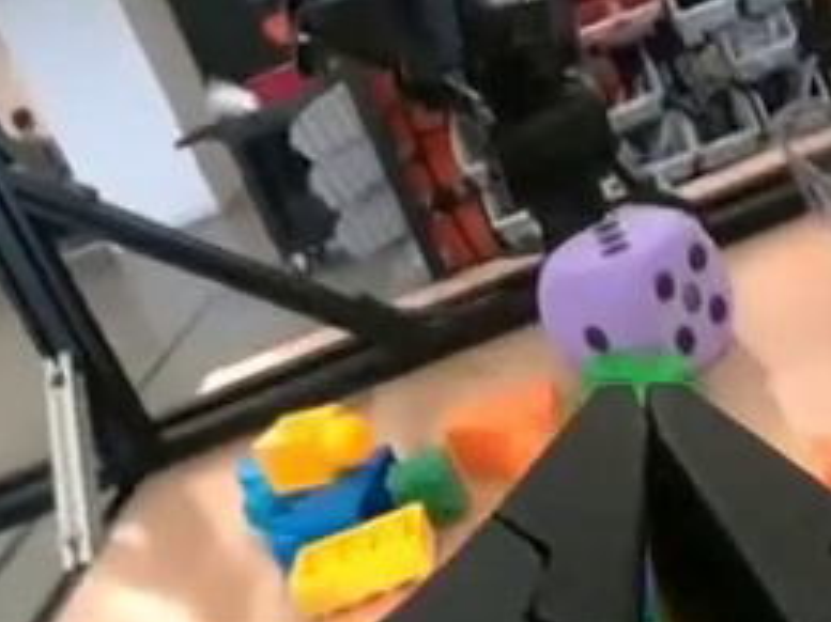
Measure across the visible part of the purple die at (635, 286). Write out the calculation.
Physical size ≈ 10.2 cm
Edge pixels: (539, 291), (725, 282)
Size in pixels = √((725 − 539)² + (291 − 282)²) = 186 px
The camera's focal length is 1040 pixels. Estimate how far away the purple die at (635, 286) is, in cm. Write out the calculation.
Distance from the camera = focal length × physical size / size in pixels = 1040 × 10.2 / 186 = 57.0 cm
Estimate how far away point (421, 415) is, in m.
0.660
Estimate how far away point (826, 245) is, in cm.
66.7
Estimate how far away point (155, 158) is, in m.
5.057
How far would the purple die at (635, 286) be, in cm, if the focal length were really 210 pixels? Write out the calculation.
Distance from the camera = focal length × physical size / size in pixels = 210 × 10.2 / 186 = 11.5 cm
